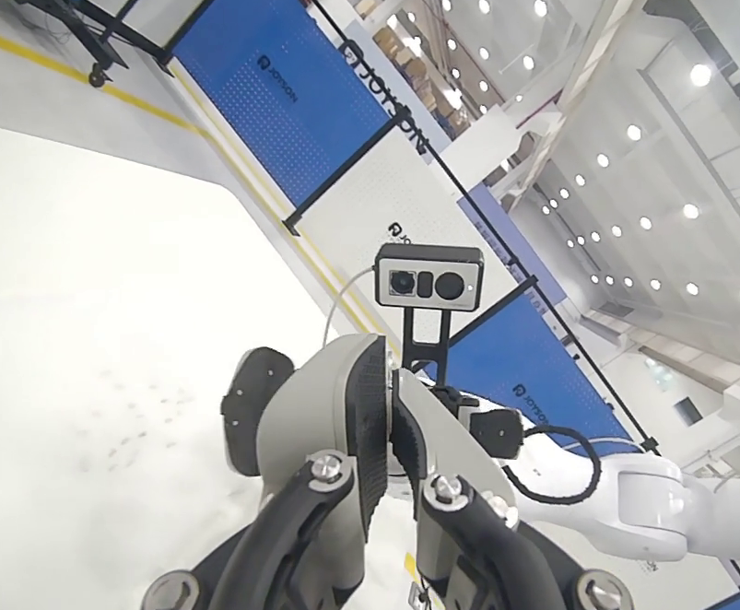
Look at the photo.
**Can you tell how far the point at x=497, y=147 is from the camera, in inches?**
220.0 in or so.

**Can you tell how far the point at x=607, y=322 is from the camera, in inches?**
245.0 in or so.

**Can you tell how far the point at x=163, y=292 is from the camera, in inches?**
18.0 in or so.

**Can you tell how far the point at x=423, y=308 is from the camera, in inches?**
11.1 in or so.

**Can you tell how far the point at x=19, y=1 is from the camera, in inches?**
81.1 in or so.

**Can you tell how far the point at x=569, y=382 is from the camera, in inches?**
118.6 in or so.

